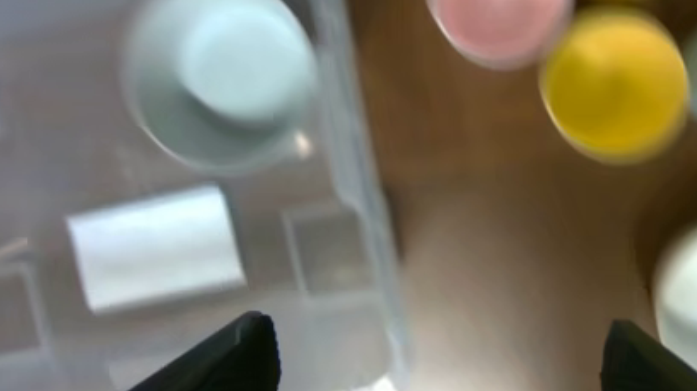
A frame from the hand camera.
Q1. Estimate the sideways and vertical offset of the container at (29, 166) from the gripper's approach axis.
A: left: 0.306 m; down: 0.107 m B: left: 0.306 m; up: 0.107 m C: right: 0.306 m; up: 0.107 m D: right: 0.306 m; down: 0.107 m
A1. A: left: 0.306 m; down: 0.107 m

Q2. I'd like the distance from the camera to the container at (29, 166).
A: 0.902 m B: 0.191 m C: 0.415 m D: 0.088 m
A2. C: 0.415 m

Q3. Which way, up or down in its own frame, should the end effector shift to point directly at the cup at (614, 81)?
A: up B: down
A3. B: down

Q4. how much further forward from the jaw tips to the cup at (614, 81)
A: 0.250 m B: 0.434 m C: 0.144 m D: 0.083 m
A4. A: 0.250 m

